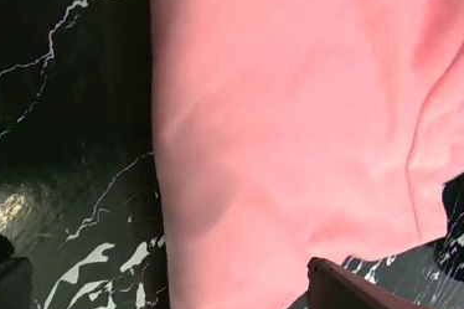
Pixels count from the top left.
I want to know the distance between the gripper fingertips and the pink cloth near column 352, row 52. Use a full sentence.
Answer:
The straight-line distance between the gripper tips and the pink cloth near column 352, row 52 is 133 millimeters.
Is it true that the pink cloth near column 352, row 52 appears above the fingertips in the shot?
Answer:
Yes.
